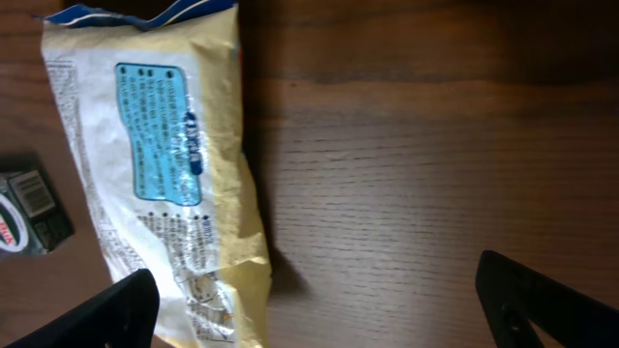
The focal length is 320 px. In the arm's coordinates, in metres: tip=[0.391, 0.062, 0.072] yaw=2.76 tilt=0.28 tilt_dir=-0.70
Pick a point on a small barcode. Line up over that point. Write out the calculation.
Small barcode: pixel (31, 191)
Where the gripper would land: (347, 187)
Offset right in the image ~ -0.225 m
Offset up in the image ~ -0.025 m
Image right, in the arm's axes = (cos(yaw), sin(yaw)) = (cos(2.76), sin(2.76)) = (-0.928, 0.372)
Image up, in the arm's axes = (-sin(yaw), cos(yaw)) = (-0.372, -0.928)
Move = offset right * image right + offset up * image up = -0.225 * (-0.928, 0.372) + (-0.025) * (-0.372, -0.928) = (0.218, -0.060) m
Target = tip + move = (0.391, 0.062) + (0.218, -0.060) = (0.609, 0.002) m
Distance to move = sqrt(0.218**2 + (-0.060)**2) = 0.226 m
Lined up before the move (within 0.02 m)? 0.226 >= 0.02, so no
